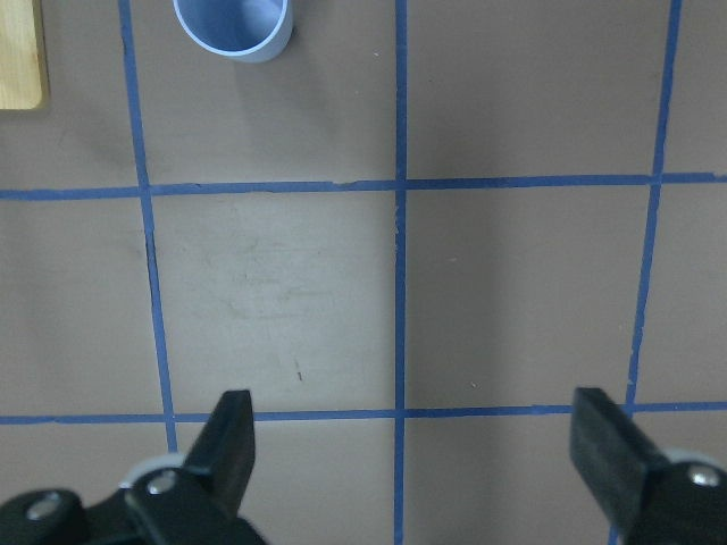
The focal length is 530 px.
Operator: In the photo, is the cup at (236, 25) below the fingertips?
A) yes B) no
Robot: B
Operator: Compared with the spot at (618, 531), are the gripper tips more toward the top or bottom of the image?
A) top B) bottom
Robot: A
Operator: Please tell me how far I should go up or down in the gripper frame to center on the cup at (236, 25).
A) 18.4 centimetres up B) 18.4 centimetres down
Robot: A
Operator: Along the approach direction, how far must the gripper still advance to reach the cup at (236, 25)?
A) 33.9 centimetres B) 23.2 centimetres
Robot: A
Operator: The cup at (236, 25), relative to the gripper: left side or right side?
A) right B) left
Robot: B
